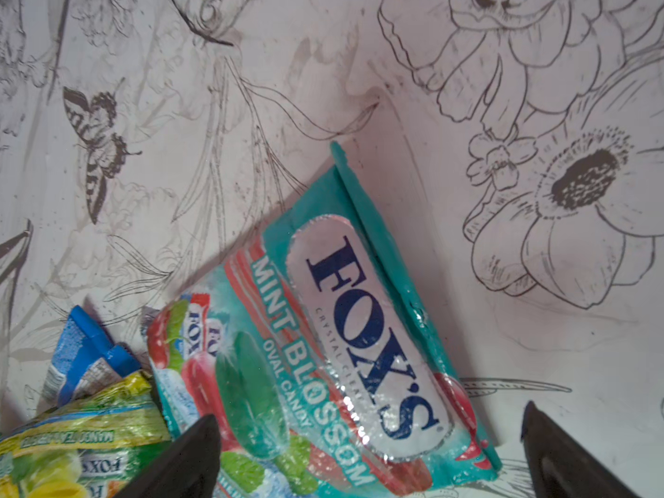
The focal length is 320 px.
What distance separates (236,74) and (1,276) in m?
0.285

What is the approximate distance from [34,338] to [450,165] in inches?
13.56

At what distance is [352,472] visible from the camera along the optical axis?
0.126 meters

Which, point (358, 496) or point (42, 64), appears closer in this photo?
point (358, 496)

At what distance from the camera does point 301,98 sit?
15.9 cm

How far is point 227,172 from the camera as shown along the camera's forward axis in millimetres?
183

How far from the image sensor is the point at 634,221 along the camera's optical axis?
0.099 m

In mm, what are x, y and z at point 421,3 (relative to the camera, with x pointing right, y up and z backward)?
(38, 96, -129)

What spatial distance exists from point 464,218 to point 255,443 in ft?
0.410

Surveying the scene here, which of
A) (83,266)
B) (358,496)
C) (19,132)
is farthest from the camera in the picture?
(19,132)

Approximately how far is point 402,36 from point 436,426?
0.148 m

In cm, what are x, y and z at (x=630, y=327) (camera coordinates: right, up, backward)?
(10.6, -2.6, -10.0)

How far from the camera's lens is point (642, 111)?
9.6 cm

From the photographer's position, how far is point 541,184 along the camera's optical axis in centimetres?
11.1

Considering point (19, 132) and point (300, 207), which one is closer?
point (300, 207)

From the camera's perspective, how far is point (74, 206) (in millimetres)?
252

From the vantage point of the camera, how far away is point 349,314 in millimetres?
122

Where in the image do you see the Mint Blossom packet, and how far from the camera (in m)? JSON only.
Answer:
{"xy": [342, 347], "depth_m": 0.123}
